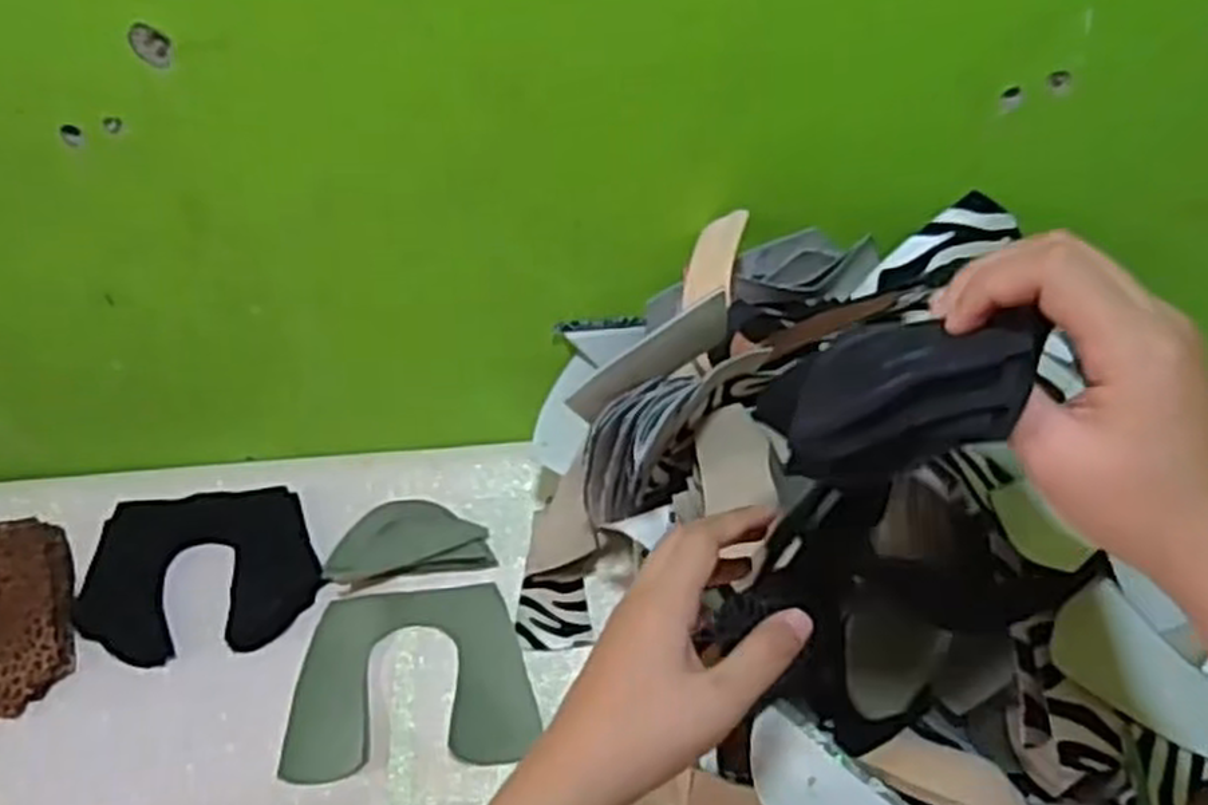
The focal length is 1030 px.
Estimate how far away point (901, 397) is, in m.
0.32
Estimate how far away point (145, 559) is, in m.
0.72
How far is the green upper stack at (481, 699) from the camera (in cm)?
67.0
